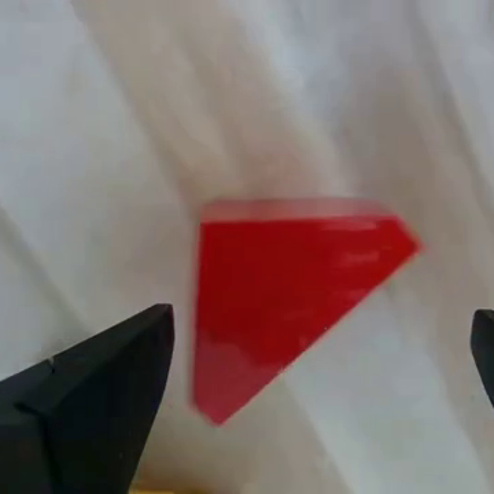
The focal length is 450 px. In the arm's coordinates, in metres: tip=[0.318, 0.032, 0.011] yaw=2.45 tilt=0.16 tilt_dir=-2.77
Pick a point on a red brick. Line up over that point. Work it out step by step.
Red brick: pixel (283, 294)
Going straight down, the gripper lands at: (325, 324)
Offset right in the picture ≈ -0.010 m
Offset up in the picture ≈ 0.009 m
Picture right, in the arm's axes = (cos(yaw), sin(yaw)) = (cos(2.45), sin(2.45)) = (-0.770, 0.638)
Picture up, in the arm's axes = (-sin(yaw), cos(yaw)) = (-0.638, -0.770)
Move = offset right × picture right + offset up × picture up = -0.010 × (-0.770, 0.638) + 0.009 × (-0.638, -0.770) = (0.002, -0.013) m
New position = tip + move = (0.318, 0.032) + (0.002, -0.013) = (0.320, 0.019) m
Distance to move = √(0.002² + (-0.013)²) = 0.013 m
Already lined up (within 0.02 m)? 0.013 < 0.02, so yes
